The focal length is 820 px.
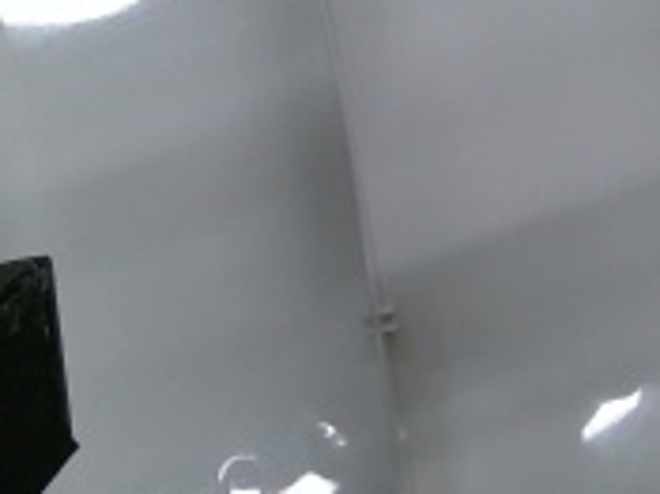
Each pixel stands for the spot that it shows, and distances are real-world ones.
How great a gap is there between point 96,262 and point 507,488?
0.092 m

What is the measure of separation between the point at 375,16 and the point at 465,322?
0.202 ft

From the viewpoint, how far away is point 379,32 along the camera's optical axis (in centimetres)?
15.8

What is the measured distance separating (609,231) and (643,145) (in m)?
0.018

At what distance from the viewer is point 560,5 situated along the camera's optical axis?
0.152 metres

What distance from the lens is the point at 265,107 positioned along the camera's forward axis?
0.529 ft

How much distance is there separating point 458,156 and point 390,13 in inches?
1.20

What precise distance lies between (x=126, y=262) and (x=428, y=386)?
65 mm

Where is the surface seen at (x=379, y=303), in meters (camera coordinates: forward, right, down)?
(0.159, 0.010, 0.011)

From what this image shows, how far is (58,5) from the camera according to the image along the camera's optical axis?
6.58 inches

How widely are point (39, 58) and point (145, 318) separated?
0.056 m

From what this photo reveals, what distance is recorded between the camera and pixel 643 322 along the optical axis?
0.498 ft

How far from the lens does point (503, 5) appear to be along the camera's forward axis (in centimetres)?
15.4

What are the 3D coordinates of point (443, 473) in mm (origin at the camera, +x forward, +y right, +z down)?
(158, 22, 44)

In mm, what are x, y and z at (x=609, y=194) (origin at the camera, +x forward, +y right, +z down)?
(152, 53, -10)

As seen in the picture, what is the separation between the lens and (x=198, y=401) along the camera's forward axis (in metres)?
0.165

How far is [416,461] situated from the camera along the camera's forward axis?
0.520 feet

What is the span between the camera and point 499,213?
155mm
